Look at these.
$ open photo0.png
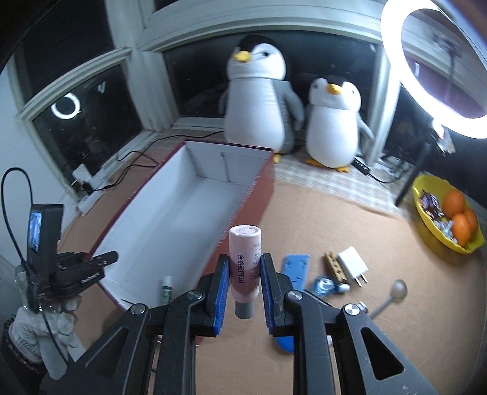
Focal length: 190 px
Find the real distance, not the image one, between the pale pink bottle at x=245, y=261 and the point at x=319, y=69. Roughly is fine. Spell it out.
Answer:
Eighteen inches
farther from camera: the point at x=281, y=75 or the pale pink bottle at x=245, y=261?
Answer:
The point at x=281, y=75
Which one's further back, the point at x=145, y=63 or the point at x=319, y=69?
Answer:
The point at x=145, y=63
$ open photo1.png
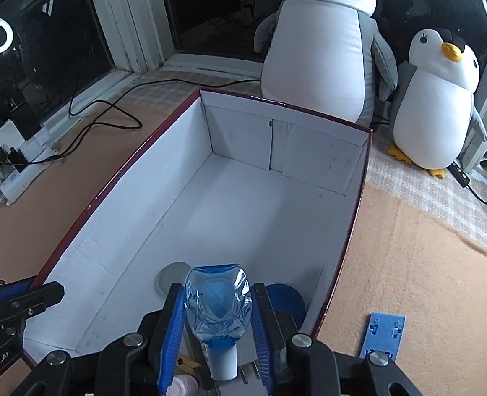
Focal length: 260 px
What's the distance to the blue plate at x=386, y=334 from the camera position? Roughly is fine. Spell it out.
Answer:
Seven inches
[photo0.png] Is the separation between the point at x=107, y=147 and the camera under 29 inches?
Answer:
Yes
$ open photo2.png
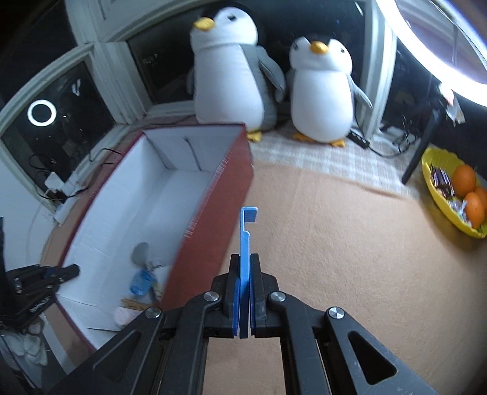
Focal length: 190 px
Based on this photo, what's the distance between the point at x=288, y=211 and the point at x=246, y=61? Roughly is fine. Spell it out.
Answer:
Ten inches
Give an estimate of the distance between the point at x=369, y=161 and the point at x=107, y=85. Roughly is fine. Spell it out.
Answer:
Thirty inches
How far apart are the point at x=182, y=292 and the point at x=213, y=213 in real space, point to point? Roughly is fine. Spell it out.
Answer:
Three inches
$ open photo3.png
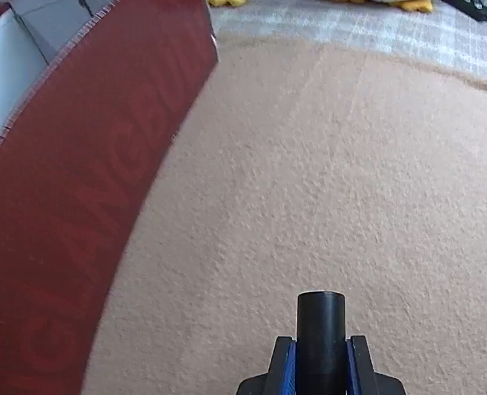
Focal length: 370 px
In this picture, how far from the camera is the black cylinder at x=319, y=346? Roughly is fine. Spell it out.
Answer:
Four inches
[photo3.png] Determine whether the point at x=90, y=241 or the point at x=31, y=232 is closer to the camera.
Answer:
The point at x=31, y=232
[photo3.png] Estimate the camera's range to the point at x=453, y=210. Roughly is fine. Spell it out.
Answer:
Seven inches
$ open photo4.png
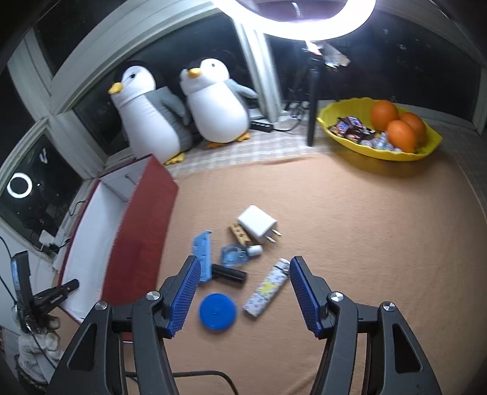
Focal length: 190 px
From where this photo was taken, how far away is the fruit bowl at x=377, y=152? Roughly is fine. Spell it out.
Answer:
Nine inches
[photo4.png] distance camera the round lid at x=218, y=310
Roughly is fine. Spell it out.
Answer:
Eight inches
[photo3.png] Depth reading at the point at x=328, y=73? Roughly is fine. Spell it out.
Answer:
Nine inches
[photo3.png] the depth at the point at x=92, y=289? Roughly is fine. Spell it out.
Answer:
Seven inches
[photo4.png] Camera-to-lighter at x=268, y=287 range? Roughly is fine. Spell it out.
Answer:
Eight inches
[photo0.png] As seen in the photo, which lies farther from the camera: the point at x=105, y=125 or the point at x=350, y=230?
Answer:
The point at x=105, y=125
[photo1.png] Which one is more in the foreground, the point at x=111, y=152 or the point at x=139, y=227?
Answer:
The point at x=139, y=227
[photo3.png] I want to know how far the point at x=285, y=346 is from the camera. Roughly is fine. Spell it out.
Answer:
Four inches
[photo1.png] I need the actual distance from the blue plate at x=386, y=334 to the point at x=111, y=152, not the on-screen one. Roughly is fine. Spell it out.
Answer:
Seventeen inches
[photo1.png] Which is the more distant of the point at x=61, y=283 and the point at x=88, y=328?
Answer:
The point at x=88, y=328
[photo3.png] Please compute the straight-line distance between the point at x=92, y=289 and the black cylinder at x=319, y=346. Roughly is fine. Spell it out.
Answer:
Five inches
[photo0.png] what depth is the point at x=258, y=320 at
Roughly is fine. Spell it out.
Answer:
Nine inches
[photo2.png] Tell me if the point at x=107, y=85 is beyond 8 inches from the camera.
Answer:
Yes
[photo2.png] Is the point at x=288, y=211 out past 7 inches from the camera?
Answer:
Yes
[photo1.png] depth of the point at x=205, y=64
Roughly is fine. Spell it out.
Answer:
Twenty inches
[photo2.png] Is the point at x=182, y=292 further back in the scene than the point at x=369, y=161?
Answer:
No
